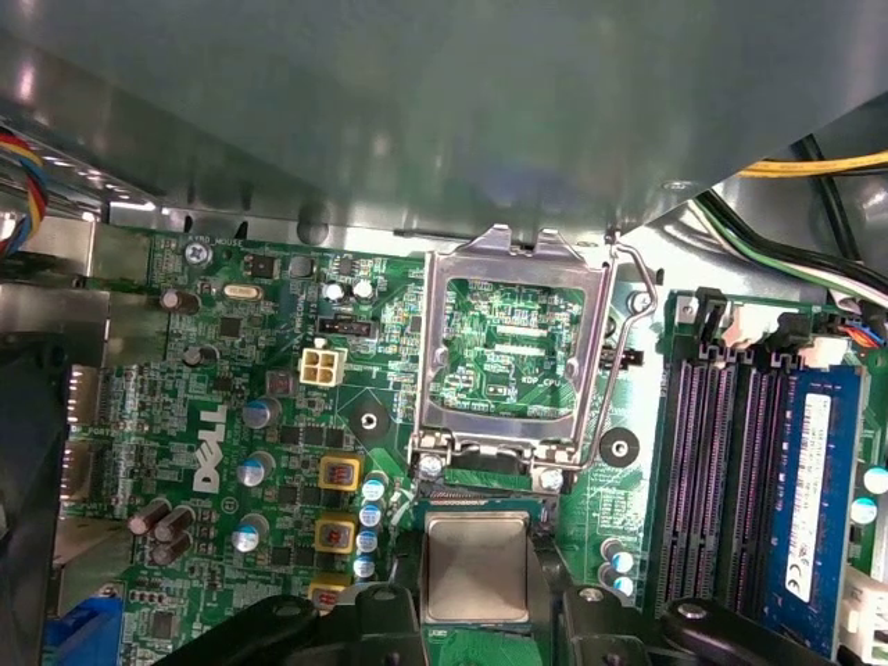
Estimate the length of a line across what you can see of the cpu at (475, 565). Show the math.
Physical size: about 3.0 cm
Opposite edges: (475, 512), (475, 625)
Size in the image = 625 - 512 = 113 px
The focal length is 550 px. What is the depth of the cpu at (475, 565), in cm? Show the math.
Distance = focal length * physical size / size in the image = 550 * 3.0 / 113 = 14.6 cm
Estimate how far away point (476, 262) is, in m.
0.14
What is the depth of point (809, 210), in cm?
17.4
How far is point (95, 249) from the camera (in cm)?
13.8
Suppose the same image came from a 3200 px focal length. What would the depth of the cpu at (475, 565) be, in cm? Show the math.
Distance = focal length * physical size / size in the image = 3200 * 3.0 / 113 = 85.0 cm
